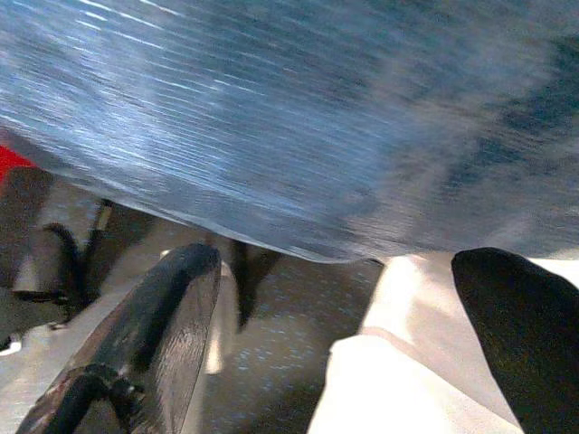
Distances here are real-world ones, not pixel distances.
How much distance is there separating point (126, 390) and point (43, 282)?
0.628 meters

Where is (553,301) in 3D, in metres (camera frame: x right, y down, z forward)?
(0.050, 0.017, 0.070)

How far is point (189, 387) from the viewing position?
0.264 ft

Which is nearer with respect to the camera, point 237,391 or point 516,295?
point 516,295

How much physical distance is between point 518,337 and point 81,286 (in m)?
0.651

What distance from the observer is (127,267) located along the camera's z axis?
601 mm

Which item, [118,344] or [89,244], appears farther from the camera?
[89,244]

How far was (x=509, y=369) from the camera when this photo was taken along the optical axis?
0.254ft

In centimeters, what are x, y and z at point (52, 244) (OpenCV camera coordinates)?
(-37.8, 5.0, 57.9)

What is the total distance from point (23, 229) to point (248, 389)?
45.8 cm

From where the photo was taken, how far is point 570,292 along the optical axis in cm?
7.2

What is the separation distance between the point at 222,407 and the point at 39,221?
0.435 meters

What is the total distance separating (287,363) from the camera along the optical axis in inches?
24.62

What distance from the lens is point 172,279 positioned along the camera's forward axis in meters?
0.073

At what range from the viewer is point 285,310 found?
24.37 inches

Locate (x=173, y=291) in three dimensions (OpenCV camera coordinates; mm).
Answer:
(-22, 15, 70)

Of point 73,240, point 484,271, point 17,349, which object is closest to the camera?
point 484,271

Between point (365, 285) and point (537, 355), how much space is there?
0.559 meters

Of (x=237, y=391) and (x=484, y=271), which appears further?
(x=237, y=391)

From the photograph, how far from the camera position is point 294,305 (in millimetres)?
618

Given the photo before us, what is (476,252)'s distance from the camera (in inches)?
3.77

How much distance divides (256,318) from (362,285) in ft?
0.614

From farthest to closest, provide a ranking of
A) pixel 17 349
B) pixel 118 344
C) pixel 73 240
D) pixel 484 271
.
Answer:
pixel 73 240 > pixel 17 349 > pixel 484 271 > pixel 118 344
